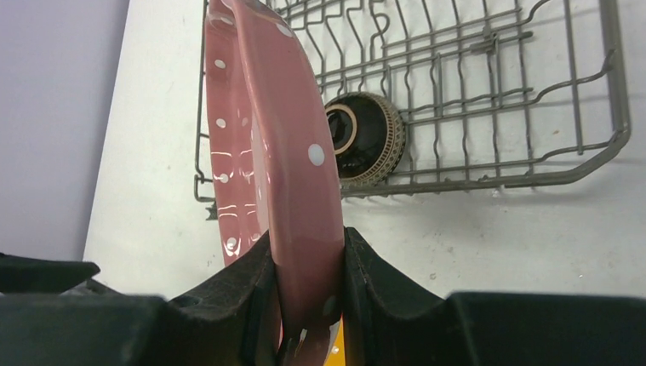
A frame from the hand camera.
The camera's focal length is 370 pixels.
Estimate the distance that separates the point at (428, 189) and the point at (306, 121). (Unit: mm) Number only.
Answer:
308
The point at (142, 258) or the point at (495, 193): which one is farther away from the camera?
Answer:
point at (142, 258)
Find the distance between the point at (607, 23) and the camera. (Unit: mm) Number only.
Answer:
337
How far from the camera would you say the point at (428, 189) is, in mm? Number only.
Answer:
394
Work out how far the point at (480, 255) is from the camera's viewpoint. (Unit: mm) Number only.
Answer:
370
Compare the point at (306, 121) with the point at (369, 354): which one is closer to the camera?
Answer:
point at (369, 354)
What distance separates the point at (607, 23) from the point at (369, 354), in mm? Number only.
Answer:
409
